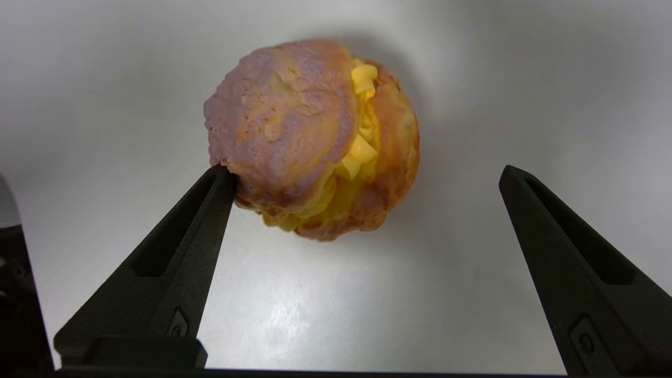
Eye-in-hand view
[INFO] viewer distance to pixel 126,252: 170 millimeters
[INFO] viewer distance to pixel 77,231: 170 millimeters
[INFO] viewer distance to pixel 453,251: 164 millimeters
[INFO] viewer distance to pixel 61,42: 166 millimeters
[INFO] viewer distance to pixel 328,203: 116 millimeters
